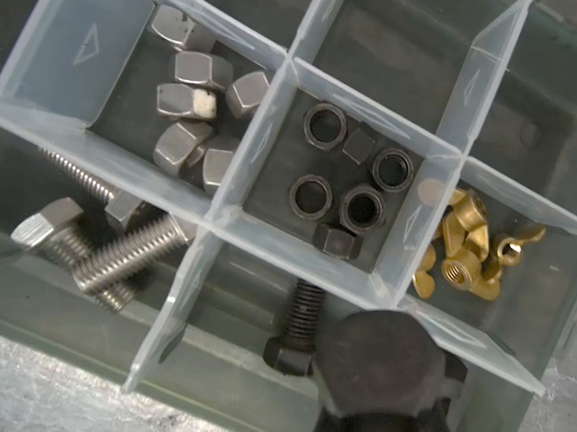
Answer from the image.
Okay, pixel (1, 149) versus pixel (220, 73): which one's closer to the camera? Pixel (220, 73) is nearer the lens.
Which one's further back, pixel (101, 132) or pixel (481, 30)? Pixel (101, 132) is farther.
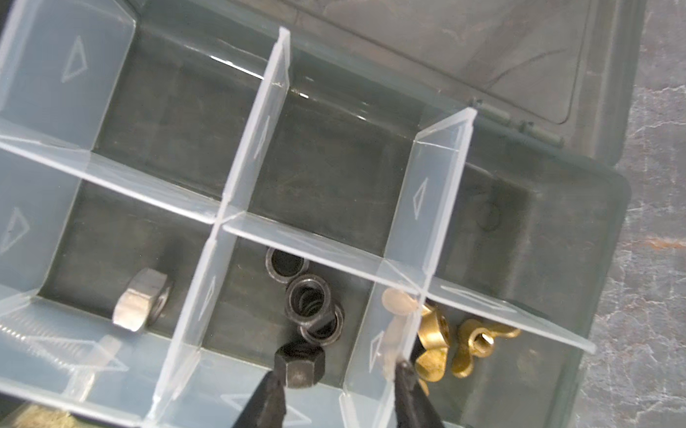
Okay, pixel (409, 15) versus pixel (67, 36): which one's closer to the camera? Pixel (67, 36) is nearer the lens.
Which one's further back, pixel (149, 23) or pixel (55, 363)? Pixel (149, 23) is farther.
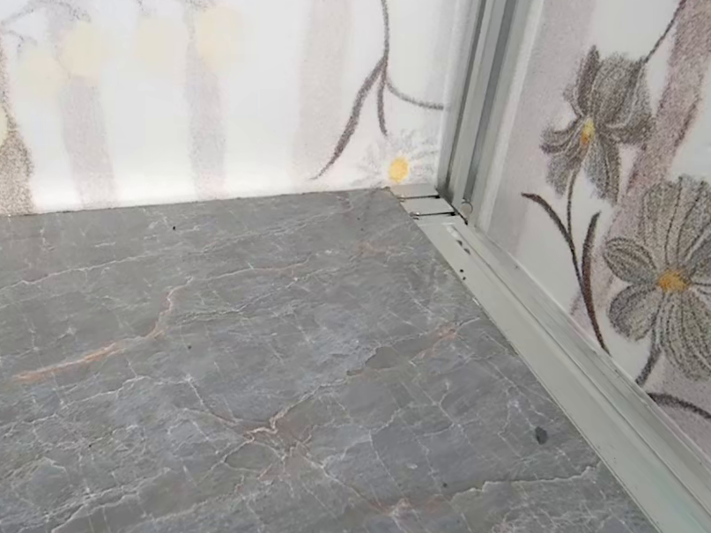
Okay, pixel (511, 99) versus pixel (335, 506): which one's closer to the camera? Pixel (335, 506) is nearer the lens.
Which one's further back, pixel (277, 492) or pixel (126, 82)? Pixel (126, 82) is farther.
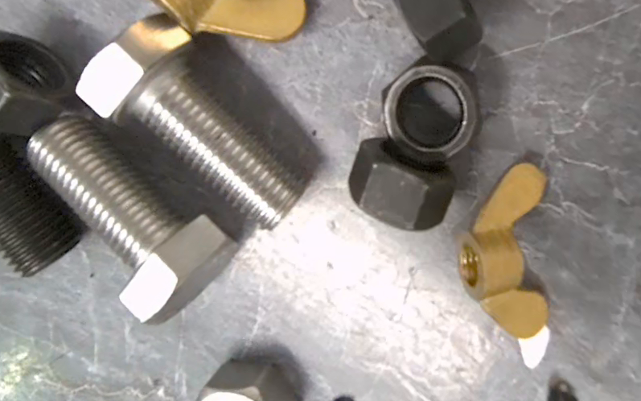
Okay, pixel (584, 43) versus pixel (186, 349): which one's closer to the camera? Pixel (584, 43) is nearer the lens.
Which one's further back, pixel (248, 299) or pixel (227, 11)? Pixel (248, 299) is farther.
